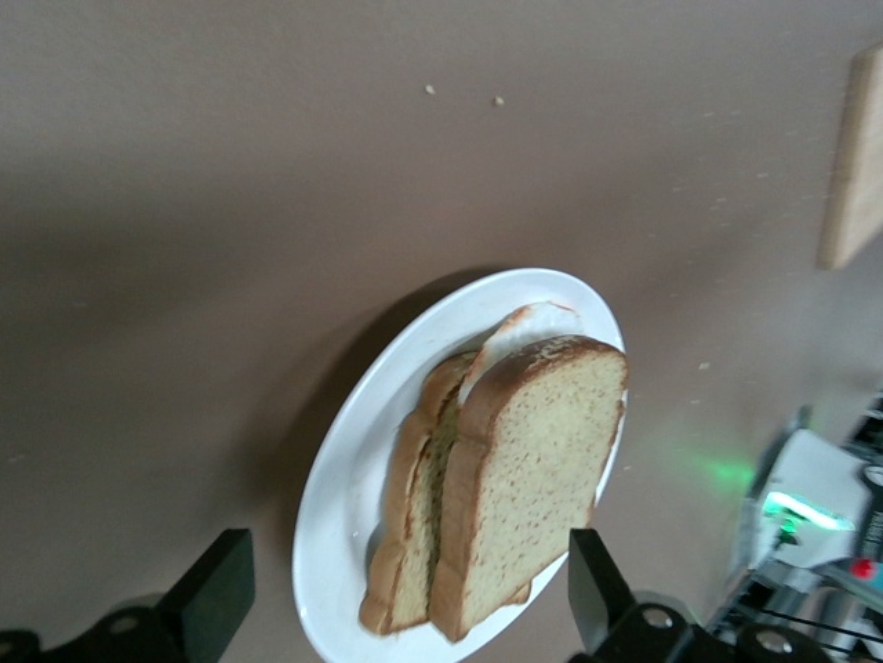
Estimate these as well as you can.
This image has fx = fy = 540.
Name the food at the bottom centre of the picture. It is sliced bread.
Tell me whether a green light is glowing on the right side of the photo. Yes, there is.
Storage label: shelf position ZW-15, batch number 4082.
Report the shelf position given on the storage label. The shelf position is ZW-15.
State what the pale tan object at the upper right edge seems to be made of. Wood, it seems
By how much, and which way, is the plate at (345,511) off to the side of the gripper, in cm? Left 3.4cm.
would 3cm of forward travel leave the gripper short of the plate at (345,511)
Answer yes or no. Yes.
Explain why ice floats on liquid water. Ice floats because it is less dense than liquid water.
